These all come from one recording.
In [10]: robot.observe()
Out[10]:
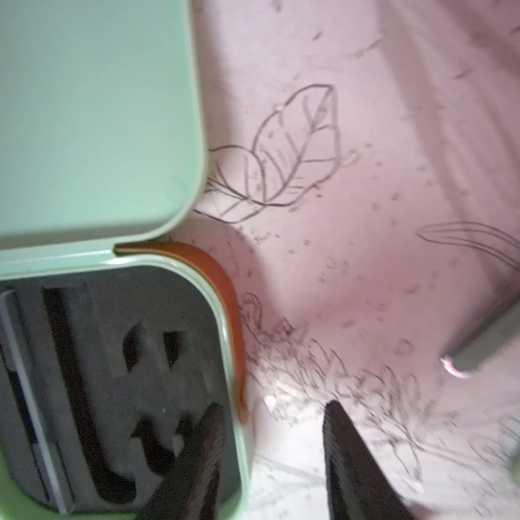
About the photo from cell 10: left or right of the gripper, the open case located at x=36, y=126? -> left
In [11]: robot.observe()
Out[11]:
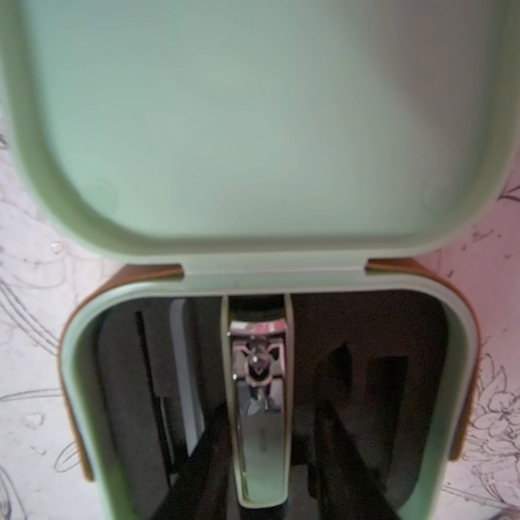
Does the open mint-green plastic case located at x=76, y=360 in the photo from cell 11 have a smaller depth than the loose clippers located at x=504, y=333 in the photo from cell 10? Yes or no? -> yes
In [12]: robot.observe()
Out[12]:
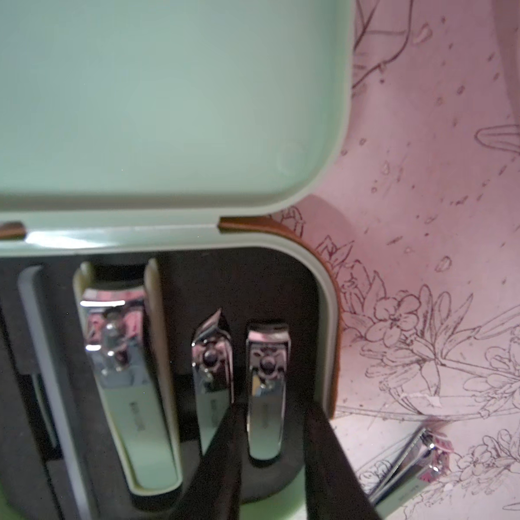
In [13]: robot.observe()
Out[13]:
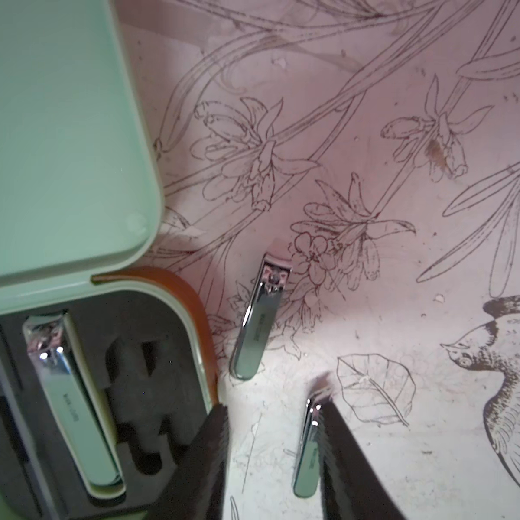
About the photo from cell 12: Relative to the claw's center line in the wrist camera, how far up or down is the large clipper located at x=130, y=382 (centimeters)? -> up by 2.6
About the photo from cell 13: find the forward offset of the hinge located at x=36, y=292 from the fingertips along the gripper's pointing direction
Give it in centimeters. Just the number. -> 3.0
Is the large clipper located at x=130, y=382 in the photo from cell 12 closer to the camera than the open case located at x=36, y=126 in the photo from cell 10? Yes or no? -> yes
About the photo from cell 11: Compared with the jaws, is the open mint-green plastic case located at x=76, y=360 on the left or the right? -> left
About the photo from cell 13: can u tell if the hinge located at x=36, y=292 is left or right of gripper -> left
